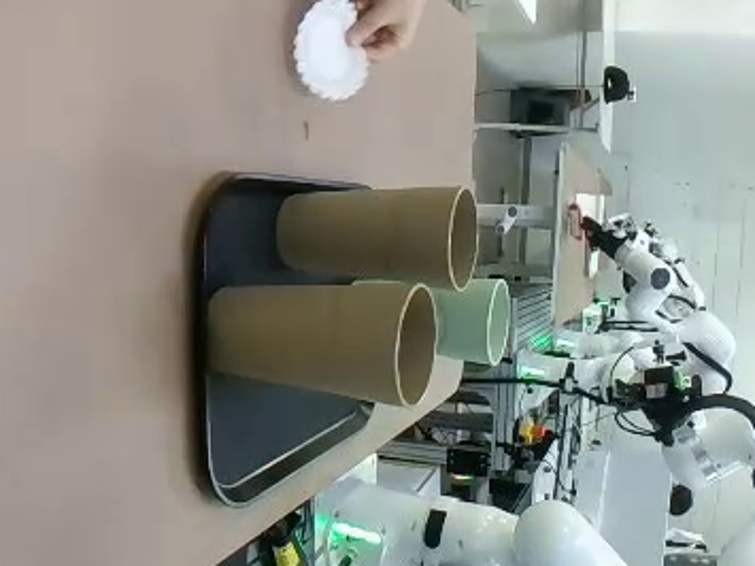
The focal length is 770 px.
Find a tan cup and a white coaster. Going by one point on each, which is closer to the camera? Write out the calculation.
Tan cup: at (413, 235), depth ~ 58.5 cm
White coaster: at (332, 67), depth ~ 68.2 cm
Compare the depths: 58.5 < 68.2
Answer: tan cup
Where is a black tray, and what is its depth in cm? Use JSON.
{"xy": [262, 428], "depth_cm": 64.2}
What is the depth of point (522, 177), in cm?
528.0
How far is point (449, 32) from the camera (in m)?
1.03
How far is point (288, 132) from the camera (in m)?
0.63
